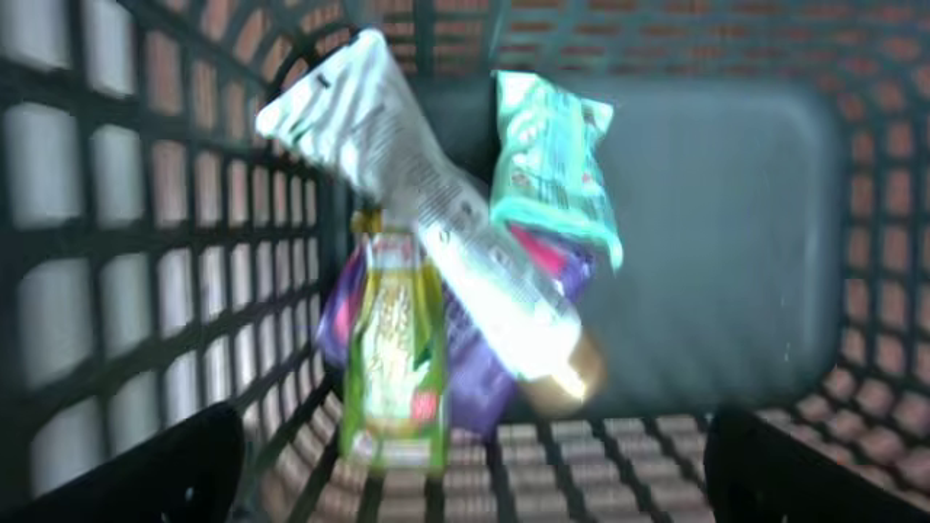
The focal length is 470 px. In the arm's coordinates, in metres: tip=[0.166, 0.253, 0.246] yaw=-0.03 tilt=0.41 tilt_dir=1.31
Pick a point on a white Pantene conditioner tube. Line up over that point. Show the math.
White Pantene conditioner tube: pixel (346, 118)
Where the gripper would land: (434, 299)
Error right in the image ≈ -0.051 m
Error up in the image ≈ 0.107 m
Image right, in the arm's axes = (cos(yaw), sin(yaw)) = (cos(-0.03), sin(-0.03)) = (1.000, -0.030)
Image up, in the arm's axes = (-sin(yaw), cos(yaw)) = (0.030, 1.000)
Move = error right * image right + error up * image up = -0.051 * (1.000, -0.030) + 0.107 * (0.030, 1.000) = (-0.048, 0.109) m
New position = tip + move = (0.166, 0.253) + (-0.048, 0.109) = (0.118, 0.362) m
Length of the move = sqrt((-0.048)^2 + 0.109^2) = 0.119 m
Already lined up (within 0.02 m)? 0.119 >= 0.02, so no
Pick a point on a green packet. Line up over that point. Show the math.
Green packet: pixel (395, 416)
Where the gripper would land: (434, 299)
Error right in the image ≈ -0.023 m
Error up in the image ≈ -0.069 m
Image right, in the arm's axes = (cos(yaw), sin(yaw)) = (cos(-0.03), sin(-0.03)) = (1.000, -0.030)
Image up, in the arm's axes = (-sin(yaw), cos(yaw)) = (0.030, 1.000)
Move = error right * image right + error up * image up = -0.023 * (1.000, -0.030) + (-0.069) * (0.030, 1.000) = (-0.025, -0.068) m
New position = tip + move = (0.166, 0.253) + (-0.025, -0.068) = (0.141, 0.185) m
Length of the move = sqrt((-0.025)^2 + (-0.068)^2) = 0.072 m
Already lined up (within 0.02 m)? 0.072 >= 0.02, so no
